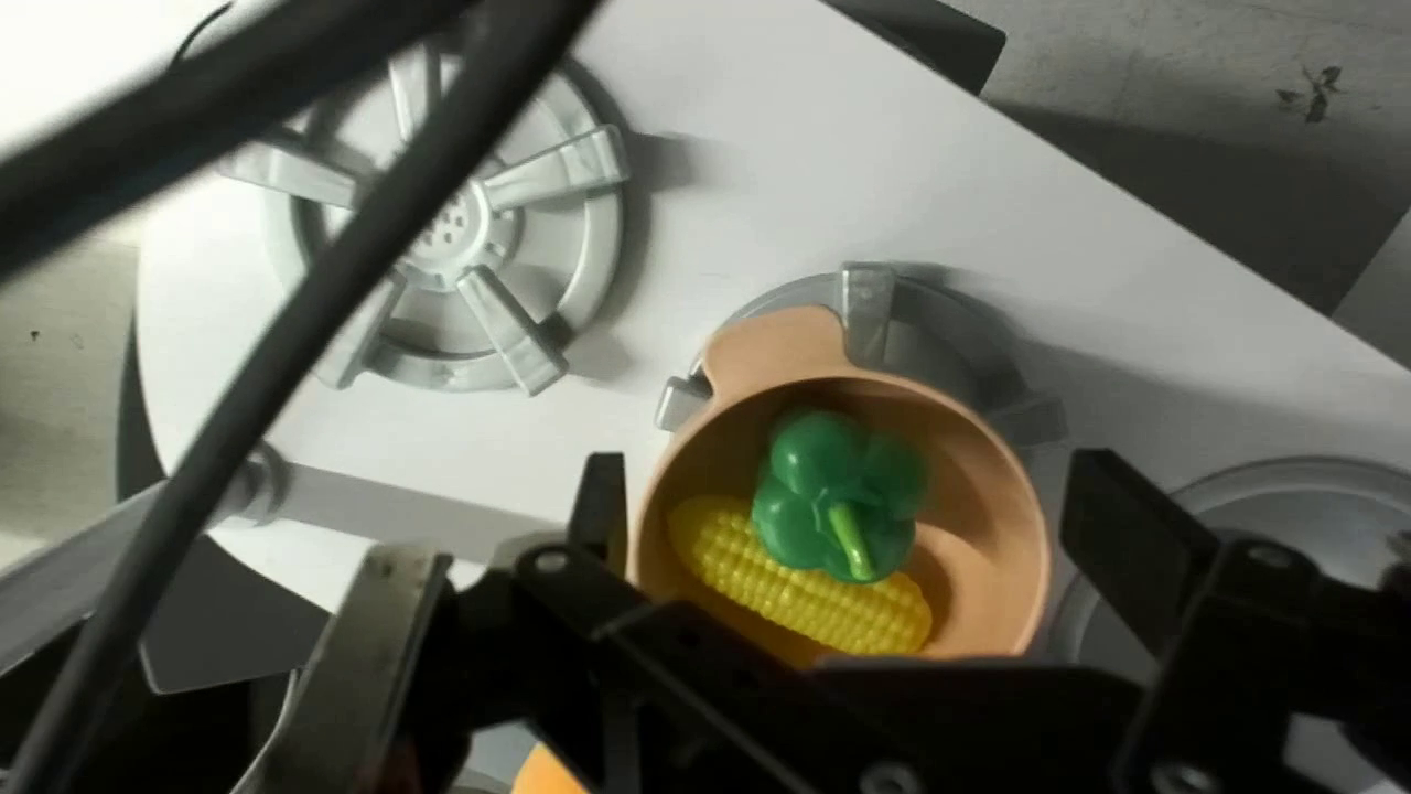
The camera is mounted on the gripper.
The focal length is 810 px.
Prompt: How far should the jaws open to grab the green toy pepper? Give it in centimetres.
Response: 4.3 cm.

Prompt: i need the depth for the green toy pepper
Give it in centimetres.
Response: 21.1 cm.

